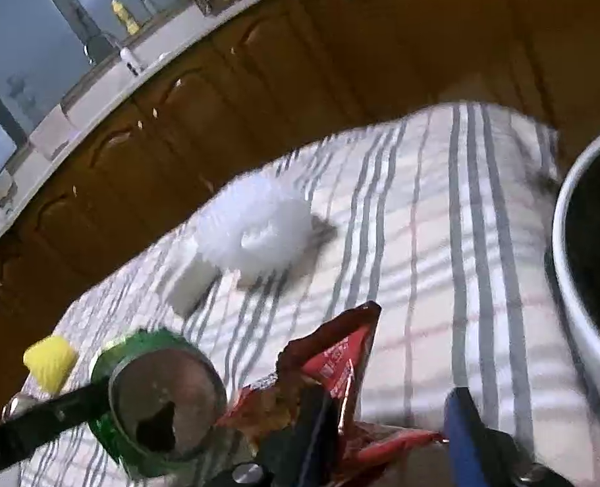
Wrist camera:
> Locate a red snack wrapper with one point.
(335, 368)
